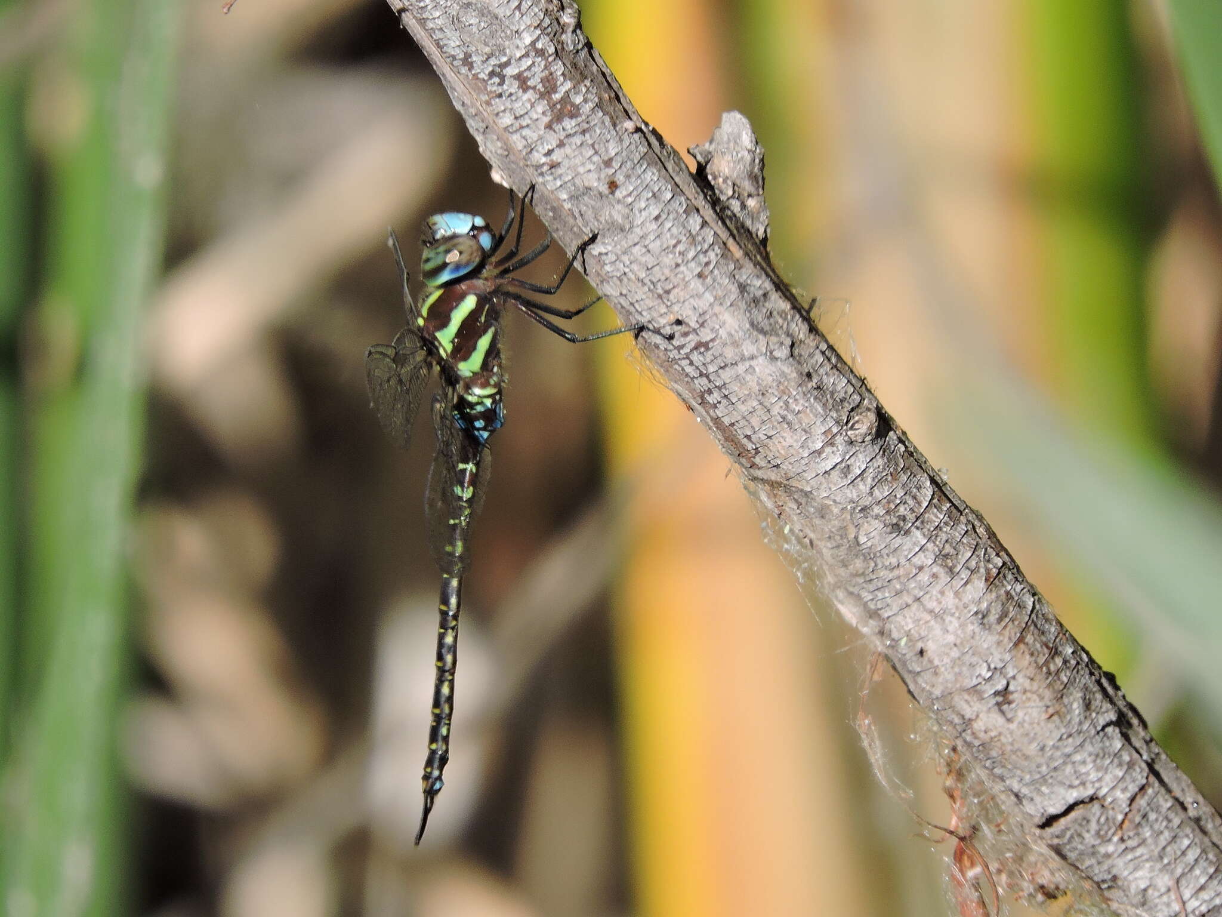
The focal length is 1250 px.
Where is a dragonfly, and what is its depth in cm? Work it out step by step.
Pixel: (459, 401)
Endpoints: (419, 842), (512, 191)
Size in pixels = √((512 - 419)² + (842 - 191)²) = 658 px
Real size ≈ 6.7 cm
Distance from the camera = focal length · real size / size in pixels = 1250 · 6.7 / 658 = 12.7 cm
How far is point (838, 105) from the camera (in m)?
0.119
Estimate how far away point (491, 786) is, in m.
0.174
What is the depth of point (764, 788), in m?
0.114
